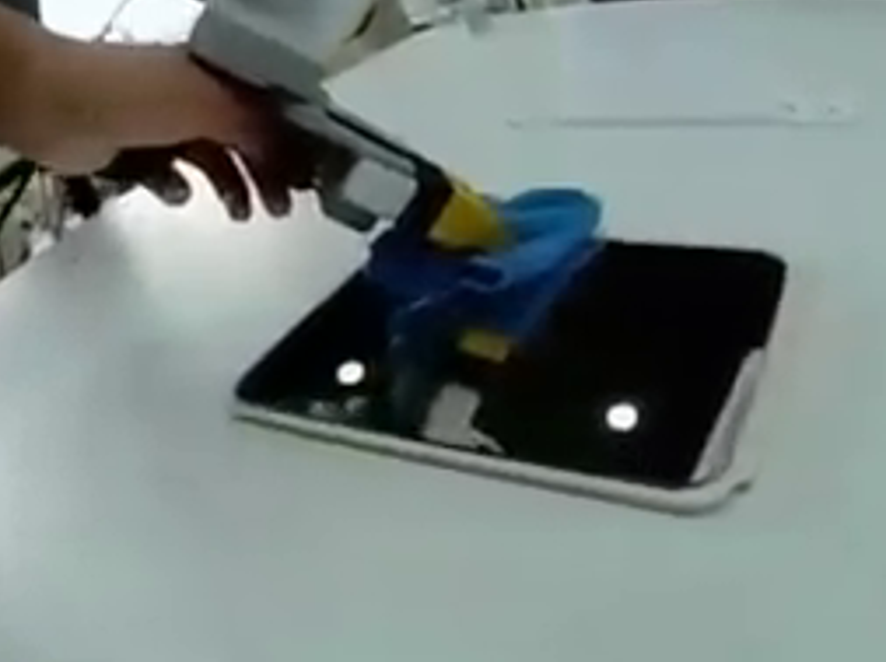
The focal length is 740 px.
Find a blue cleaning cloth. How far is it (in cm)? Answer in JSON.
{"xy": [443, 288], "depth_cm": 35.2}
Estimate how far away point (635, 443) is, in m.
0.25
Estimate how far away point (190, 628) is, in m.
0.23
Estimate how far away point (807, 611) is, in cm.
17.9
